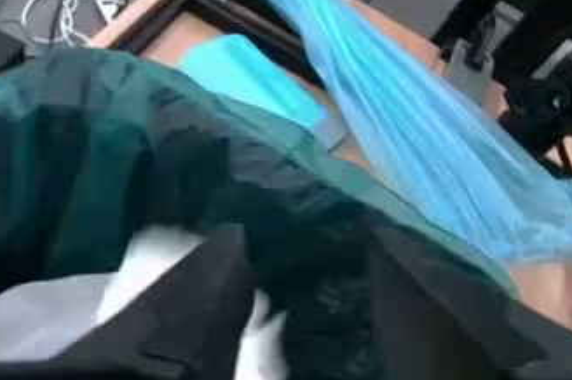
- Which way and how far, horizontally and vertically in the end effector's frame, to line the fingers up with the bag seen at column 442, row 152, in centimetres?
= right 14.5, down 10.6
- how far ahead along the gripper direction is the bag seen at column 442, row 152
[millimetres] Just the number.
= 368
